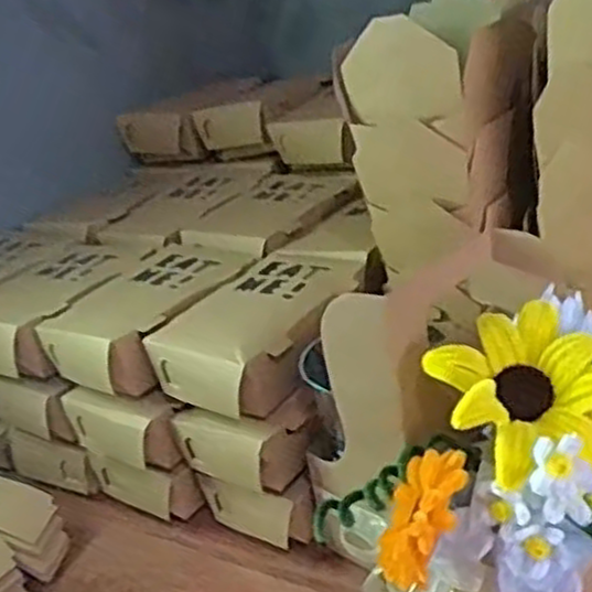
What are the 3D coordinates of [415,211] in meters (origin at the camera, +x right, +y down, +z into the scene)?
(0.078, -0.054, 0.554)

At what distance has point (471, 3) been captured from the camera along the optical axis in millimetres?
589

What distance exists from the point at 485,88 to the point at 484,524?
26.6cm

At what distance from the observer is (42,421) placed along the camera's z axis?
0.667 m

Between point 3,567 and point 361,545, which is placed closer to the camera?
point 361,545

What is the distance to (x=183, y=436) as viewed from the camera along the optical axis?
590 millimetres

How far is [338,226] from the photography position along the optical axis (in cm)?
74.8

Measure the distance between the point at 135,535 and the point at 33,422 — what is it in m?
0.118

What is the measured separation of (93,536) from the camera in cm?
64.7

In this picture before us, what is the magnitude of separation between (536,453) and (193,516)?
32.9cm

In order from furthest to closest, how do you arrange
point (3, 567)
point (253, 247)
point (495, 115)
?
point (253, 247) > point (3, 567) > point (495, 115)

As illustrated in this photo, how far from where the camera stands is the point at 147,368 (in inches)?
23.62

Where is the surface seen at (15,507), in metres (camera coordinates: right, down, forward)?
(-0.206, 0.158, 0.639)

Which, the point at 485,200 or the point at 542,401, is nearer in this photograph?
the point at 542,401

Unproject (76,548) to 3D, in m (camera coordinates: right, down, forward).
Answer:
(-0.164, 0.190, 0.638)

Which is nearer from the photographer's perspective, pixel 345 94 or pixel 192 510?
pixel 345 94

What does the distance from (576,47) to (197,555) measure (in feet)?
1.393

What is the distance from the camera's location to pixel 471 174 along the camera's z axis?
540 millimetres

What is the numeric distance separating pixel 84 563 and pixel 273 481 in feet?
0.570

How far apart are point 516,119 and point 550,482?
0.264 metres

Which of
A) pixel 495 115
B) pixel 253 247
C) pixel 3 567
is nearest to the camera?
pixel 495 115

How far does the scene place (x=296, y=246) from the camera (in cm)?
69.0

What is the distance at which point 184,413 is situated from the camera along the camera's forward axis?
592 millimetres
